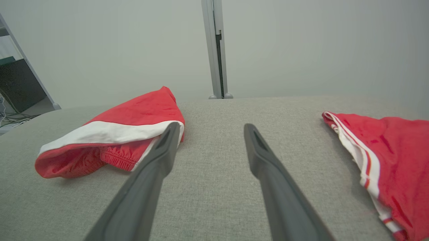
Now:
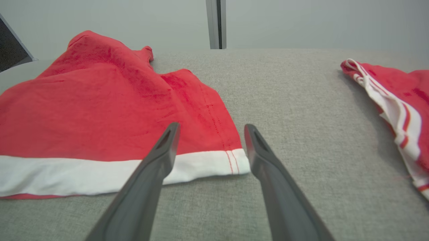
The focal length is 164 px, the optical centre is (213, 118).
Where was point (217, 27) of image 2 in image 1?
[219, 77]
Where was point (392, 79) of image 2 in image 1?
[363, 127]
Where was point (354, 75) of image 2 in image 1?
[332, 125]
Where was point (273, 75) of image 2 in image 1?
[266, 125]
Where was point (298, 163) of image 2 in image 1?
hidden
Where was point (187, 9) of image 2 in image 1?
[193, 64]
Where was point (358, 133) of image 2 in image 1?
[335, 176]
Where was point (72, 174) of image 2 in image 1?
hidden
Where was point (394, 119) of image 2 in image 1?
[360, 165]
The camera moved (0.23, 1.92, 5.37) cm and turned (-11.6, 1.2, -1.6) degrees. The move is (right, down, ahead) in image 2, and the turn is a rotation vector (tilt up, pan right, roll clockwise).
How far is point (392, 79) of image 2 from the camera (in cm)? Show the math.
In image 1: (363, 127)
Lens distortion: too large to triangulate
Estimated depth: about 18.8 cm
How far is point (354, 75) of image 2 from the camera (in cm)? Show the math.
In image 1: (332, 125)
Lens distortion: too large to triangulate
Estimated depth: about 20.0 cm
